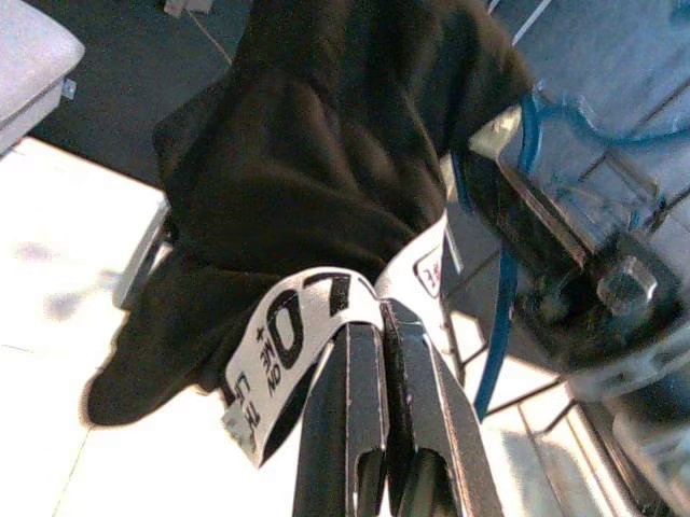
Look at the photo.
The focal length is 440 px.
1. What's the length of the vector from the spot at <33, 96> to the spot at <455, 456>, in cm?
108.3 cm
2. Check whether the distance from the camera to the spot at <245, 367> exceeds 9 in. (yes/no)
no
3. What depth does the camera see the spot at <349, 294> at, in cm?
9.8 cm
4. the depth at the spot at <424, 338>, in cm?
8.2 cm
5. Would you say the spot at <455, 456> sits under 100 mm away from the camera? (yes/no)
yes
